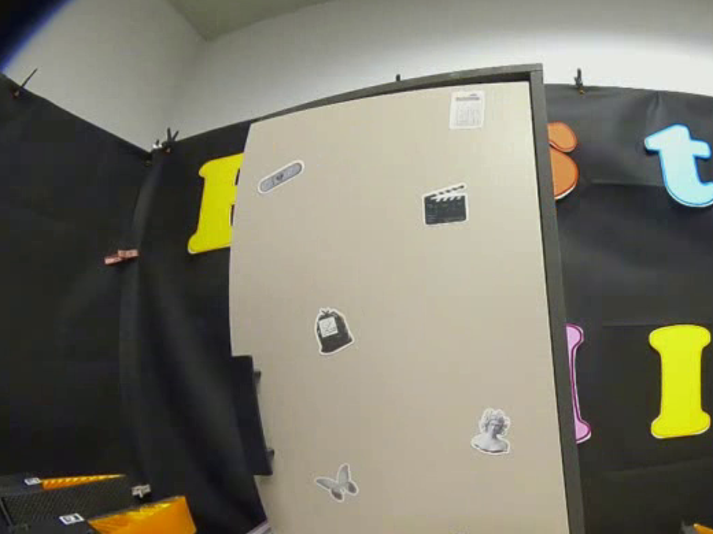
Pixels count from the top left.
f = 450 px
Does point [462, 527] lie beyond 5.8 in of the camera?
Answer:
yes
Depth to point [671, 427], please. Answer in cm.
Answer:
65.9 cm
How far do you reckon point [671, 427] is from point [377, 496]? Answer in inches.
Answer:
27.7 in
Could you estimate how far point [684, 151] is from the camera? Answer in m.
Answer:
0.763 m
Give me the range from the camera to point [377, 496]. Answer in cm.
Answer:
35.8 cm
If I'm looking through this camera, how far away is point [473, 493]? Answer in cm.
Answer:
32.6 cm
